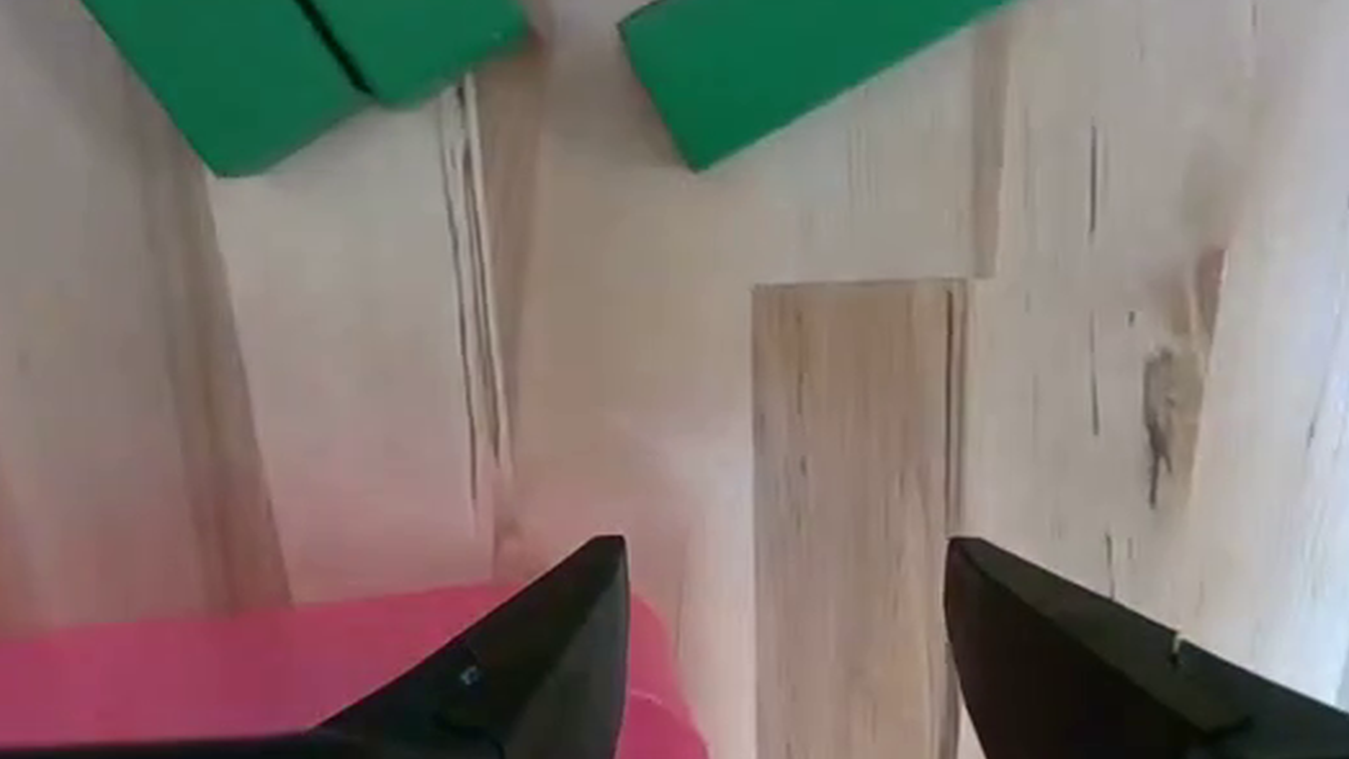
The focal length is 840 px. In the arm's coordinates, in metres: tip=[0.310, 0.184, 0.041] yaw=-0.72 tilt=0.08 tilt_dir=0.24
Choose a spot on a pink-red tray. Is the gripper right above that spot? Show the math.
Pink-red tray: at (173, 672)
Going straight down, the gripper lands at: (779, 451)
Gap right in the image ≈ -0.112 m
Gap up in the image ≈ -0.038 m
Image right, in the arm's axes = (cos(yaw), sin(yaw)) = (cos(-0.72), sin(-0.72)) = (0.752, -0.659)
Image up, in the arm's axes = (-sin(yaw), cos(yaw)) = (0.659, 0.752)
Move = gap right × image right + gap up × image up = -0.112 × (0.752, -0.659) + (-0.038) × (0.659, 0.752) = (-0.109, 0.045) m
Goal = tip + move = (0.310, 0.184) + (-0.109, 0.045) = (0.201, 0.229) m
Distance to move = √((-0.109)² + 0.045²) = 0.118 m
Lined up (within 0.02 m)? 0.118 ≥ 0.02, so no
